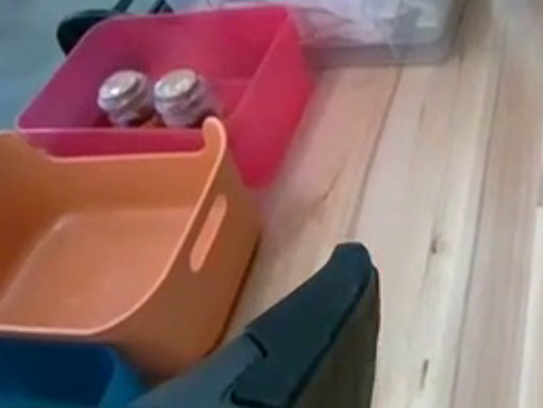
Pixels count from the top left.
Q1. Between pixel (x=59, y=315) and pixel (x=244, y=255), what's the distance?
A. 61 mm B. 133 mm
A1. B

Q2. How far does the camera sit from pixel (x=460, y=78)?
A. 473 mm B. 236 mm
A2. A

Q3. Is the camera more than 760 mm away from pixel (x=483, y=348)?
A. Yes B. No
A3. B

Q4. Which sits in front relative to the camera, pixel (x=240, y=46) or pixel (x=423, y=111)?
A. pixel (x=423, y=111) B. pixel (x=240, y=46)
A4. A

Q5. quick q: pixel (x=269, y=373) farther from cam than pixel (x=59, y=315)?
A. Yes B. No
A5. B

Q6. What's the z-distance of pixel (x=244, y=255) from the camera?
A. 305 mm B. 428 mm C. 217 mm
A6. B

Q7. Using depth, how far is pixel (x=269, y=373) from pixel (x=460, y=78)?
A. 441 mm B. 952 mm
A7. A

